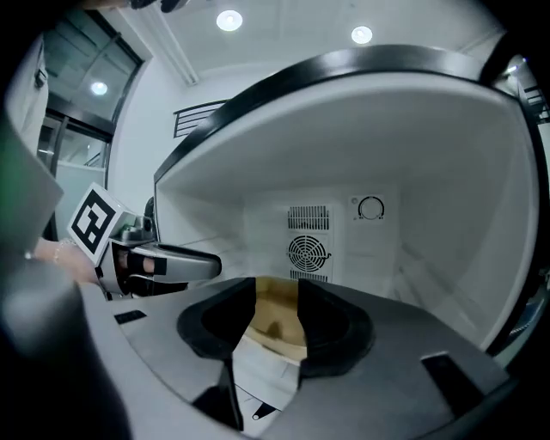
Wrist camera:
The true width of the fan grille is 8.6 cm.
